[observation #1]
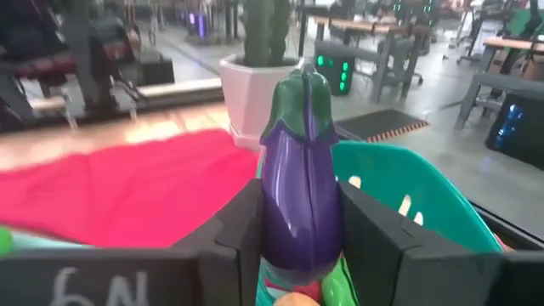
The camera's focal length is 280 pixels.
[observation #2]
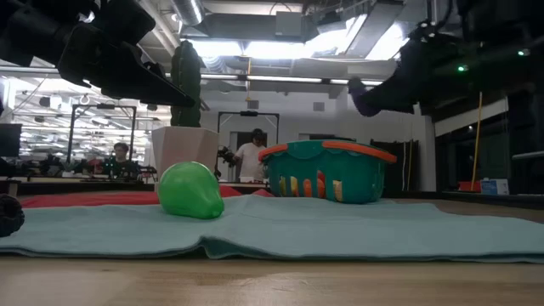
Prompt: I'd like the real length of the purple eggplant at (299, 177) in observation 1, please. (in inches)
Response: Somewhere around 3.0 inches.

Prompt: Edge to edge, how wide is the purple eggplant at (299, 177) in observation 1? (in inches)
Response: My estimate is 1.0 inches.

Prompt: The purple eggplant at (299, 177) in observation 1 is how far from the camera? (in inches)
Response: The purple eggplant at (299, 177) in observation 1 sits about 3.7 inches away.

